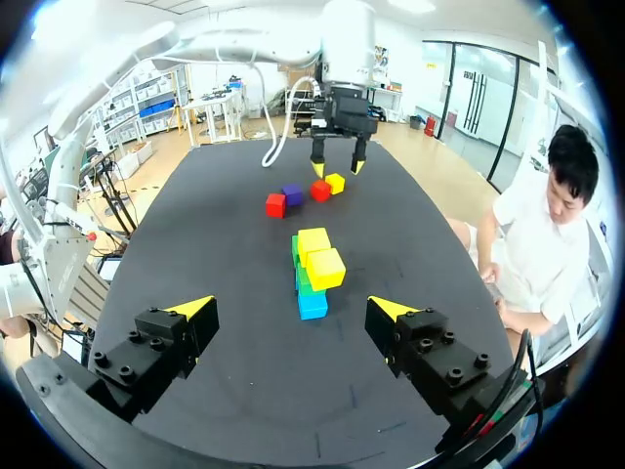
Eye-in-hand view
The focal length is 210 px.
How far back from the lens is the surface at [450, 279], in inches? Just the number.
10.6
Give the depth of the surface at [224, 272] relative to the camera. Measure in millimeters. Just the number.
286
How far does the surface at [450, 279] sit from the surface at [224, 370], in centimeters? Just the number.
35.9
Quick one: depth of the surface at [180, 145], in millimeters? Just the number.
2670
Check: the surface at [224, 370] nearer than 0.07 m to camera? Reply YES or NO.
NO
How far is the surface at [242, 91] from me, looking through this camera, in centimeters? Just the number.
291.3
